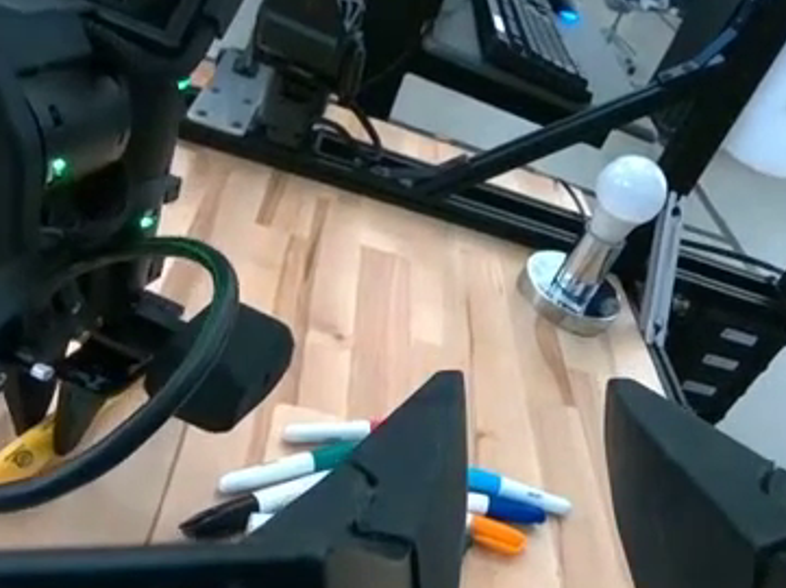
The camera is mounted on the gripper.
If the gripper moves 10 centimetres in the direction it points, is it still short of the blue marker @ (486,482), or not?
yes

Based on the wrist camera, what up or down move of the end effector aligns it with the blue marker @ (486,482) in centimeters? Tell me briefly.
Nudge it 20.5 centimetres down.

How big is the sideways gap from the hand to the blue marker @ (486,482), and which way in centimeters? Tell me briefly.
Looks like 0.8 centimetres to the left.

